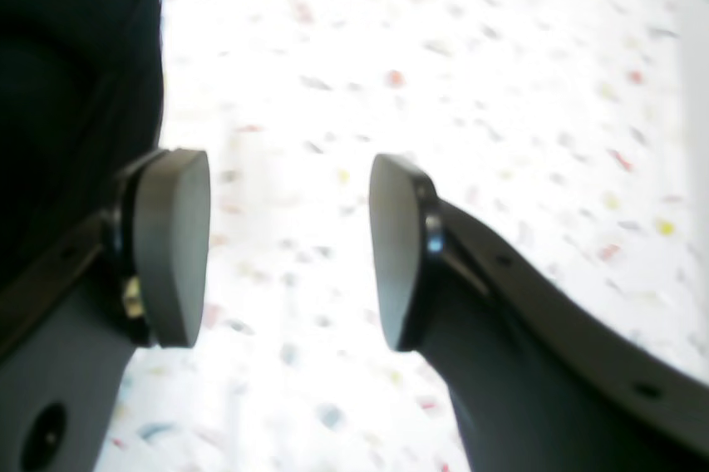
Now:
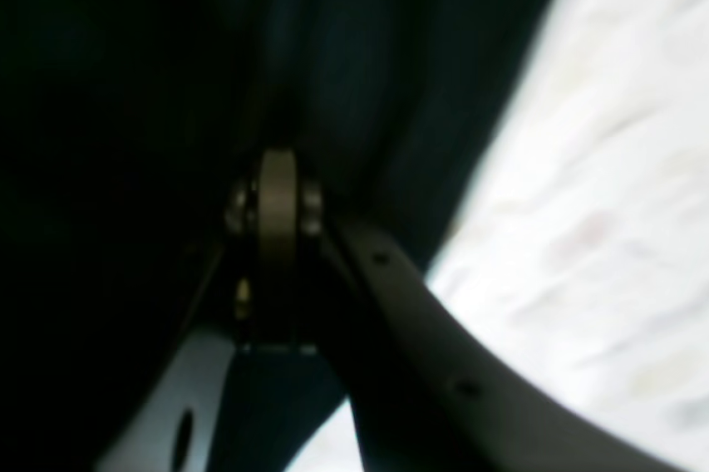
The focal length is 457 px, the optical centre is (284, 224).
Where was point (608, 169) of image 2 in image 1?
[221, 261]
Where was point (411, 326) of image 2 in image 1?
on the gripper
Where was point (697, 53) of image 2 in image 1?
[259, 182]
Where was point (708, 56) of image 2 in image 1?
[267, 183]
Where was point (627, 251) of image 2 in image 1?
[248, 313]
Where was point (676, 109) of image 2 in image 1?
[256, 217]
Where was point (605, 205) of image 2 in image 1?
[225, 285]
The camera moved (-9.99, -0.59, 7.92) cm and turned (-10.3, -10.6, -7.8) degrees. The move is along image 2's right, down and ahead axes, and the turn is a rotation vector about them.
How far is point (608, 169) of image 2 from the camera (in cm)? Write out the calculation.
Match in image 1: (221, 261)
Lens distortion: small
With the camera's turn undone = (221, 261) rotated by (10.3, 10.6, 7.8) degrees = (307, 176)
Parallax in x = 307 - 608 = -301 px
Pixels from centre = 307 - 284 = 23 px
Depth = (focal length · move right - pixels from centre · move ahead) / parallax = (457 · (-9.99) - 23 · 7.92) / (-301) = (-4565.43 - 182.16) / (-301) = -4747.59 / (-301) = 15.8 cm
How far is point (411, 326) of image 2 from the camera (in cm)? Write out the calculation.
Match in image 1: it moves with the camera, so can't triangulate
Depth by eye ≈ 6.6 cm
